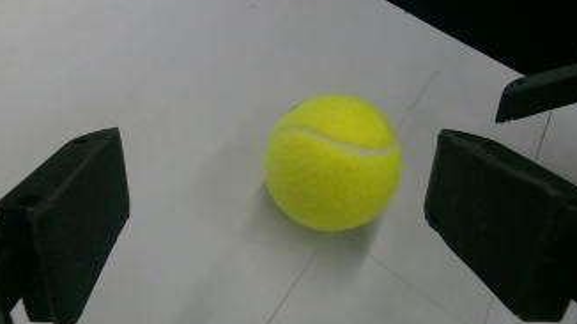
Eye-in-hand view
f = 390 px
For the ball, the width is 6.2 cm.
